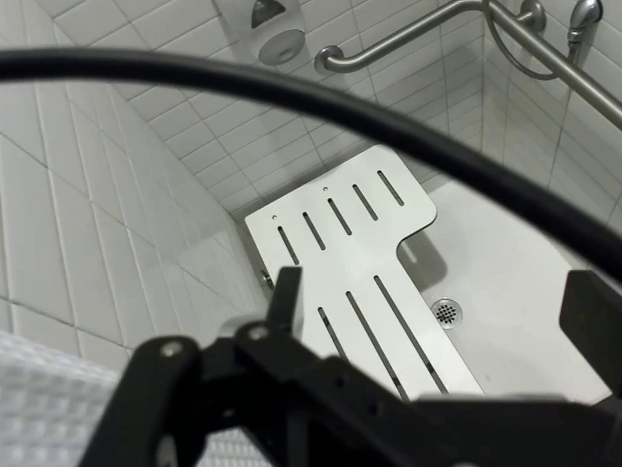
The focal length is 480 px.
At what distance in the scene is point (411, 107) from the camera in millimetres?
1587

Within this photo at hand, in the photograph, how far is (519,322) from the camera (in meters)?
1.730

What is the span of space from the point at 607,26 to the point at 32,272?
1.094 m

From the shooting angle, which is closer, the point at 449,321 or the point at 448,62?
the point at 448,62

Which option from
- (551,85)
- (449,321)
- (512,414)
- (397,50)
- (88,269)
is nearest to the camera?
(512,414)

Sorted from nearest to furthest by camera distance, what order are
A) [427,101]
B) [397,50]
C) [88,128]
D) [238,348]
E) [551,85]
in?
[238,348] → [88,128] → [551,85] → [397,50] → [427,101]

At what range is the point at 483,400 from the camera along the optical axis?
9.0 centimetres

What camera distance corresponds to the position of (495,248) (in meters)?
1.892

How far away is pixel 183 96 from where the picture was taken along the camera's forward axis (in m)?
1.183

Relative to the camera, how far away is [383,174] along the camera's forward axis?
1567mm

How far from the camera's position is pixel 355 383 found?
89 millimetres

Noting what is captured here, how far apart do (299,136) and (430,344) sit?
0.723 meters

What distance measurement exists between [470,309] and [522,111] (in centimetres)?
76.5

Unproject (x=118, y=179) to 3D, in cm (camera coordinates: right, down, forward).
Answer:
(-32.0, -8.9, 81.9)

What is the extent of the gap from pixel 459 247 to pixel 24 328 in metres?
1.750

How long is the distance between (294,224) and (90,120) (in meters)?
0.817

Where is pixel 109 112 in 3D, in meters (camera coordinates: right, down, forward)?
(-0.393, -0.237, 0.963)

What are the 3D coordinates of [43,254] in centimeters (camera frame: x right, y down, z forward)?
(-26.8, 2.1, 49.9)

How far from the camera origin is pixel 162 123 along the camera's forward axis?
121.6 centimetres

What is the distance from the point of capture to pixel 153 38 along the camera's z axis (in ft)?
3.396

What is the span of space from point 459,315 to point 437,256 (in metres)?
0.270

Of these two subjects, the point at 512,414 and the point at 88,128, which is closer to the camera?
the point at 512,414
